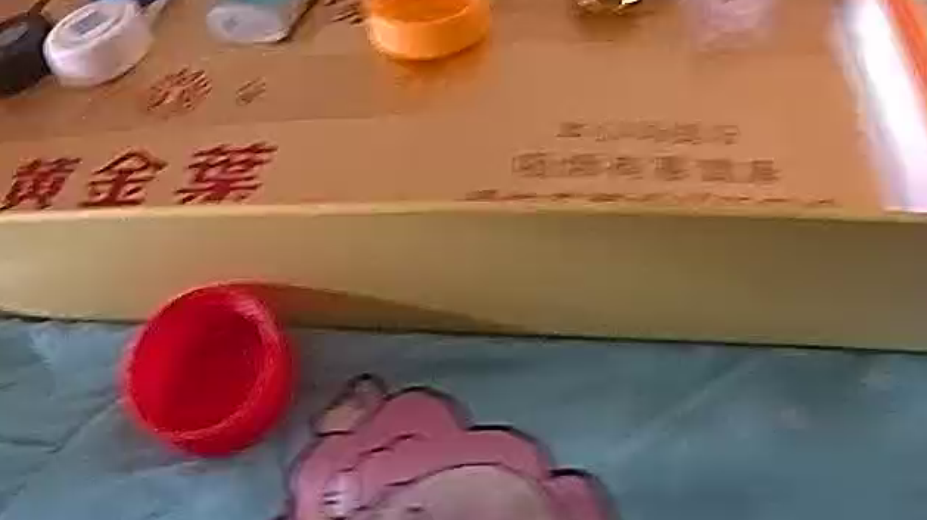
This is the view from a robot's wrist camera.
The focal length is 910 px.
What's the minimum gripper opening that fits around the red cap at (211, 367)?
3.1 centimetres
